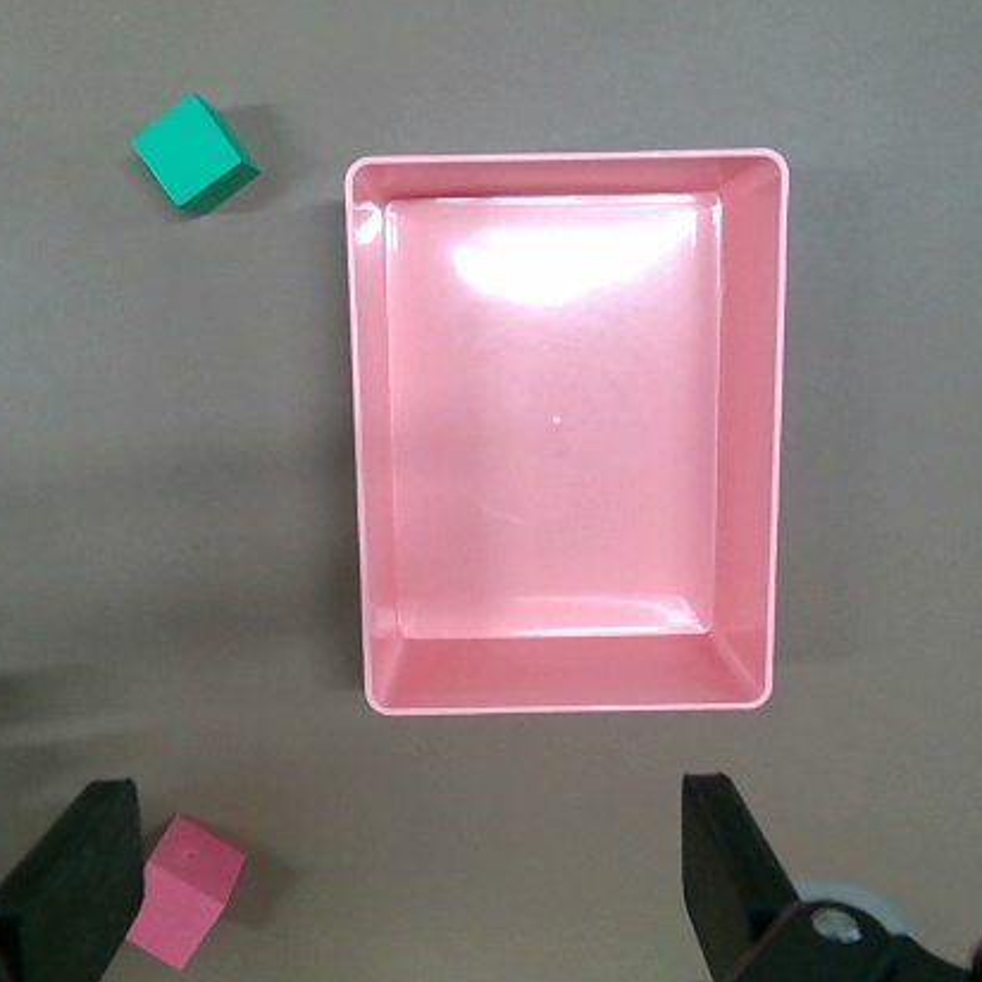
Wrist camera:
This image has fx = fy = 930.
Q1. In this wrist-camera shot, is the green cube near [189, 151] to the right or the left of the pink tray near [570, 318]?
(a) left
(b) right
A1. a

Q2. In the robot's view, is the green cube near [189, 151] narrower than 10 centimeters?
(a) No
(b) Yes
A2. b

